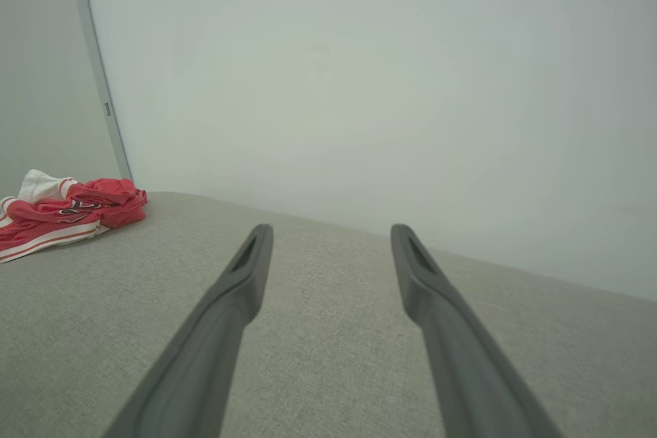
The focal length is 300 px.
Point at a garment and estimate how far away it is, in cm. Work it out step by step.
Location: (56, 216)
Endpoints: (39, 171), (60, 245)
Span in the image = sqrt((60 - 39)**2 + (245 - 171)**2) = 77 px
Actual span ~ 10.5 cm
Distance from the camera = focal length * actual span / span in the image = 300 * 10.5 / 77 = 40.9 cm
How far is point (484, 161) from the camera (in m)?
0.49
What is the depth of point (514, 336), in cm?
27.1
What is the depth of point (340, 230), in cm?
48.4
